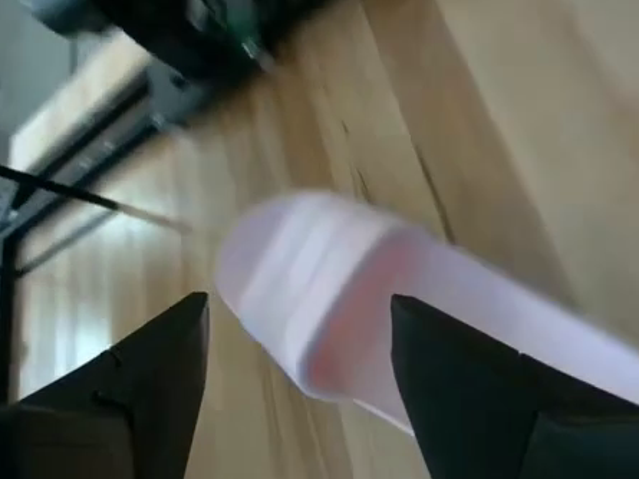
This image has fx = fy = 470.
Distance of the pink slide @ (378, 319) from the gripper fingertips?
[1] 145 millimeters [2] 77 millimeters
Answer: [1] 145 millimeters
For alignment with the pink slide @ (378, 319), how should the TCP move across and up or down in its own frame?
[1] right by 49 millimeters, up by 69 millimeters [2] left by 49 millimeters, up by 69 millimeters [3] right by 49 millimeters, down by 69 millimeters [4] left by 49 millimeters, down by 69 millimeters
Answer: [3] right by 49 millimeters, down by 69 millimeters
